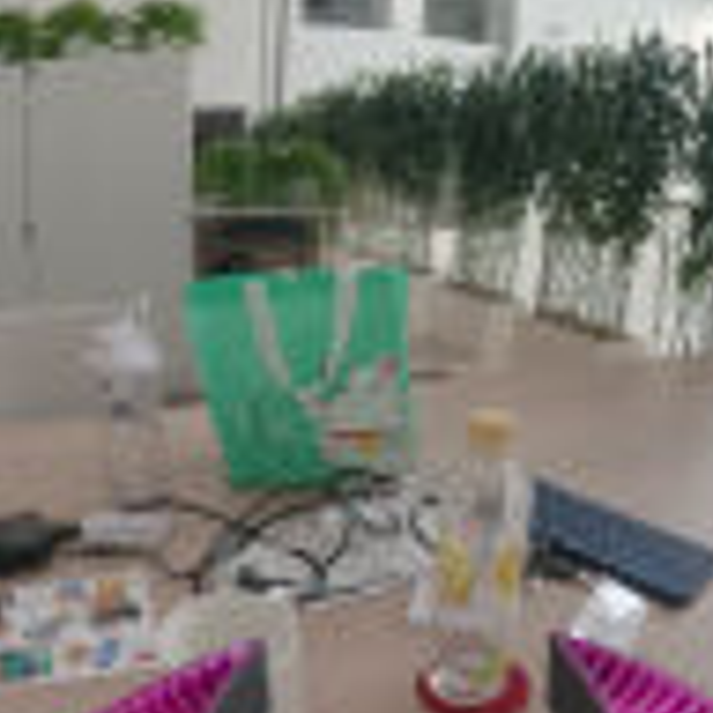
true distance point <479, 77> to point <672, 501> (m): 3.46
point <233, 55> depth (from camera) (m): 6.48
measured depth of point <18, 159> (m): 2.52
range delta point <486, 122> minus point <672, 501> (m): 2.89
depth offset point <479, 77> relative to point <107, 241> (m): 0.86
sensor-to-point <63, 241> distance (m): 2.68
